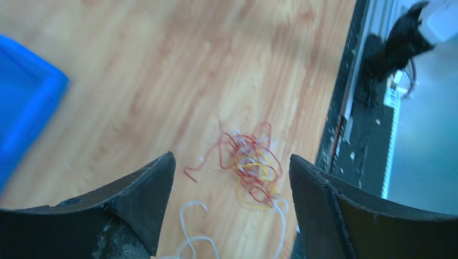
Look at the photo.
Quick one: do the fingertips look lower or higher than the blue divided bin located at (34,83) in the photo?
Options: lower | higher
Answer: lower
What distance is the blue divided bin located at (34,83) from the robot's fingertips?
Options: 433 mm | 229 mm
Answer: 433 mm
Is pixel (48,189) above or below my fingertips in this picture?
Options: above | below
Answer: below
